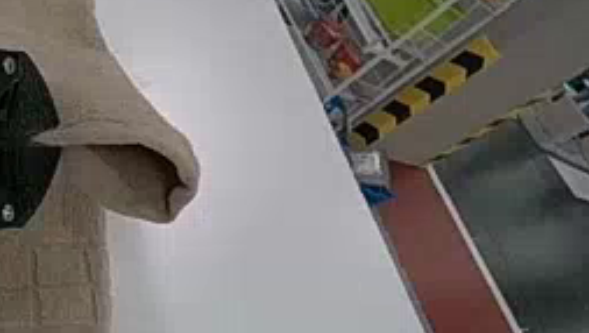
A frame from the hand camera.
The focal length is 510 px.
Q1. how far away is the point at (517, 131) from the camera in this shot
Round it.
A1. Approximately 6.1 m.

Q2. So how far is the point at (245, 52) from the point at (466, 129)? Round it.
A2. Approximately 2.5 m.

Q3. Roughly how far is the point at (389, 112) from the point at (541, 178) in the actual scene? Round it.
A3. Approximately 3.7 m.

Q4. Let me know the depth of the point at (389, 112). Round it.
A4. Approximately 2.5 m.

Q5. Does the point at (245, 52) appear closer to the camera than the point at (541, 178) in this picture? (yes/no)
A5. Yes.

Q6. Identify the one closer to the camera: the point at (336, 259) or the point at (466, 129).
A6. The point at (336, 259).

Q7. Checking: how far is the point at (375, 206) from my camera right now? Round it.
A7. Approximately 2.7 m.

